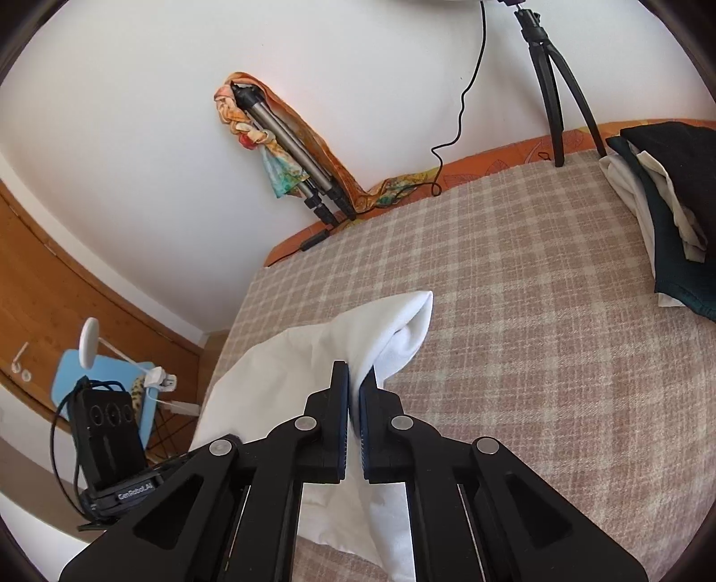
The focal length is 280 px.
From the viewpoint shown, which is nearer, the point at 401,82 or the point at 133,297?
the point at 401,82

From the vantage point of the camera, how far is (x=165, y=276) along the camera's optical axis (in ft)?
3.451

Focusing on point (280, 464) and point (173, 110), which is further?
point (173, 110)

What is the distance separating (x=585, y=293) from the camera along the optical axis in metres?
0.170

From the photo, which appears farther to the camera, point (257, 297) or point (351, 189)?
point (257, 297)

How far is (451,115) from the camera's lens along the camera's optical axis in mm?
330

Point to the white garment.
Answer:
(394,331)

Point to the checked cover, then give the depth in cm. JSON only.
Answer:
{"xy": [515, 314], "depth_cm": 20.8}

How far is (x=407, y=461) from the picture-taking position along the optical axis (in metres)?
0.071

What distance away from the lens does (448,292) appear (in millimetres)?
267

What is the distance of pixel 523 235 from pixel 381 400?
24.0 centimetres

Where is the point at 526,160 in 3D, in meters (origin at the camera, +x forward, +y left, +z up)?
(0.294, -0.241, 0.189)

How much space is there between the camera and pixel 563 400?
145mm

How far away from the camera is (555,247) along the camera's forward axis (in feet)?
0.683

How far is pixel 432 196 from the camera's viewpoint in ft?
1.249

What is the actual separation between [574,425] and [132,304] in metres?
1.882

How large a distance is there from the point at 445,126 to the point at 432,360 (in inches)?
13.57

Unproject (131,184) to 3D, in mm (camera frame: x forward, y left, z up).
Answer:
(575, 666, 334)

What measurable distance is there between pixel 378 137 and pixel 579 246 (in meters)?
0.339
